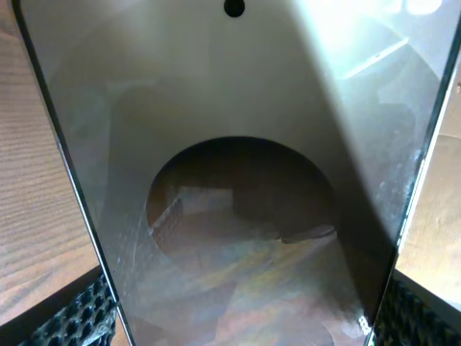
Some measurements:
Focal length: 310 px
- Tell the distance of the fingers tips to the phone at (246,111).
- 5.6 cm
